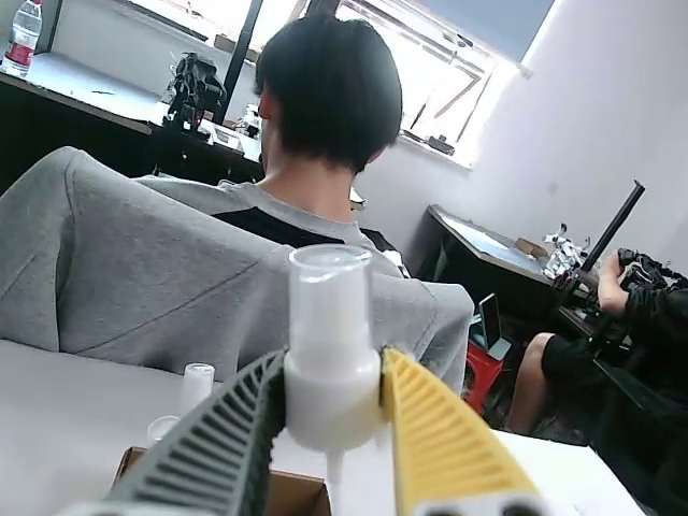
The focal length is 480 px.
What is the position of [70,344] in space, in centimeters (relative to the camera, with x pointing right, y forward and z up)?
(-27.2, 48.3, -8.2)

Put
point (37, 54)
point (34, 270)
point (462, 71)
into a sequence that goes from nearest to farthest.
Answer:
point (34, 270) < point (37, 54) < point (462, 71)

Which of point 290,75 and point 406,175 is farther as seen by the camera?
point 406,175

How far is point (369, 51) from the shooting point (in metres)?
0.540

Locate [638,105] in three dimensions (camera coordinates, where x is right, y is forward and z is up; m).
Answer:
(1.515, 2.519, 0.805)

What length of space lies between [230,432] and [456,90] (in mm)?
2566

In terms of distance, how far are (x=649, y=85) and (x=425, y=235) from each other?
53.62 inches

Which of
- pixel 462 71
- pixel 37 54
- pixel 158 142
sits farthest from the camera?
pixel 462 71

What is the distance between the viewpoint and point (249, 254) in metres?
0.457

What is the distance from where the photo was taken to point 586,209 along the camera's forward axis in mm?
2686

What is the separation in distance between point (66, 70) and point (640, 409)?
2055 millimetres

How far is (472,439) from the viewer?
0.088 metres

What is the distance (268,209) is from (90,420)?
0.877ft

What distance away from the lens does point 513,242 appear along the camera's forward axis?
2.532m

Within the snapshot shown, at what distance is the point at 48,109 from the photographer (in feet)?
4.350

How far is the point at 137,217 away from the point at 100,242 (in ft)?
0.143

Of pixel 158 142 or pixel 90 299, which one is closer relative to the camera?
pixel 90 299

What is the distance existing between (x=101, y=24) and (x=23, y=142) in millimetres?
864

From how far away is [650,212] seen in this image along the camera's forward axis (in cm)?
271.1

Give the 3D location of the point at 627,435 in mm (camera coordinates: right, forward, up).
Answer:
(784, 1353, -485)

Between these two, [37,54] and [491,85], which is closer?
[37,54]

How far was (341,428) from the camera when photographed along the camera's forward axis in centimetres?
11.2

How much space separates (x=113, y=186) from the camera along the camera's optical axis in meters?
0.434
